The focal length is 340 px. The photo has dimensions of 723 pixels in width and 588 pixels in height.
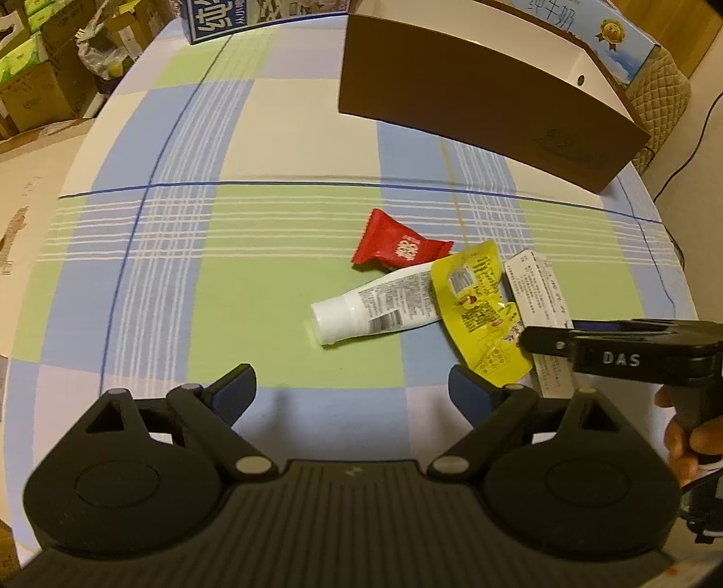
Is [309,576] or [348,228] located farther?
[348,228]

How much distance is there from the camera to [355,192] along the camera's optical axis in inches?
11.27

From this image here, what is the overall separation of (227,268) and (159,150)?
167 millimetres

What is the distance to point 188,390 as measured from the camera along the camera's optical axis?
93 mm

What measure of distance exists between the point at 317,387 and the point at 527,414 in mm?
156

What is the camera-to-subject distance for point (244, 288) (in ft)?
0.78

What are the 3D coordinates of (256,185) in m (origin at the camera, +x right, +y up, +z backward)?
(-0.085, 0.089, -0.277)

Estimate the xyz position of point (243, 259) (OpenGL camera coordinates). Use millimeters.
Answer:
(-84, 22, -247)

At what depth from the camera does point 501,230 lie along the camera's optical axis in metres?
0.29

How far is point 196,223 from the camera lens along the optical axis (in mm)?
255

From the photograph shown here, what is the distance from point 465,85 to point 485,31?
24.9 cm

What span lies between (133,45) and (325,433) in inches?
43.80

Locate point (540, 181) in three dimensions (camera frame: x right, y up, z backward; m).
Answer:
(0.213, 0.121, -0.329)

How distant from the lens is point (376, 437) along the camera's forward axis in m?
0.21

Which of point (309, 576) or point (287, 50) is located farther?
point (287, 50)

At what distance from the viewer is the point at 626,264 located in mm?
301

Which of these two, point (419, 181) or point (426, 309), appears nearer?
point (426, 309)

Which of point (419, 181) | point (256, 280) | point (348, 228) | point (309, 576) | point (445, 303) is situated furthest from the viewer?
point (419, 181)

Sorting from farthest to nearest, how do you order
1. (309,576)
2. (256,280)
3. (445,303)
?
(256,280)
(445,303)
(309,576)

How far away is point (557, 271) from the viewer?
0.28m

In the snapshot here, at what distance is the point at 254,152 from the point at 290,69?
0.525 feet

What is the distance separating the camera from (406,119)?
32.1 centimetres

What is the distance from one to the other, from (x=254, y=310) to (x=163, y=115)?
0.27m
